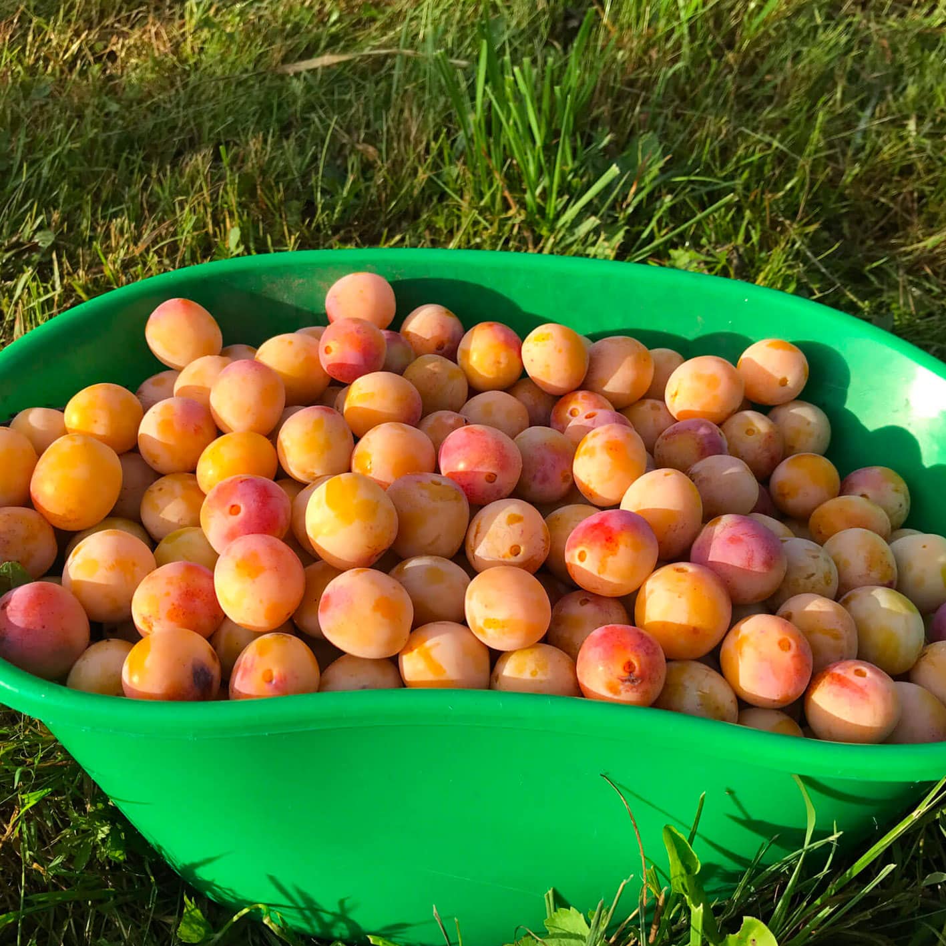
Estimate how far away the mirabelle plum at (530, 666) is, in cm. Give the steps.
Endpoints: (491, 674), (577, 681)
Real size ~ 3.1 cm
Apparent size = sqrt((577 - 491)**2 + (681 - 674)**2) = 86 px
Focal length ~ 1180 px
Distance from the camera = focal length * real size / apparent size = 1180 * 3.1 / 86 = 42.5 cm
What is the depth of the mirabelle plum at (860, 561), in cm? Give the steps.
Endpoints: (851, 528), (871, 586)
Real size ~ 2.5 cm
Apparent size = sqrt((871 - 851)**2 + (586 - 528)**2) = 61 px
Distance from the camera = focal length * real size / apparent size = 1180 * 2.5 / 61 = 48.4 cm
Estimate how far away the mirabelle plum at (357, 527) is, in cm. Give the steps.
Endpoints: (351, 473), (351, 569)
Real size ~ 3.6 cm
Apparent size = 569 - 473 = 96 px
Distance from the camera = focal length * real size / apparent size = 1180 * 3.6 / 96 = 44.2 cm
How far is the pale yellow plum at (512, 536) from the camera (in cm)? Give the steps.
Endpoints: (465, 537), (549, 537)
Real size ~ 3.2 cm
Apparent size = 549 - 465 = 84 px
Distance from the camera = focal length * real size / apparent size = 1180 * 3.2 / 84 = 45.0 cm
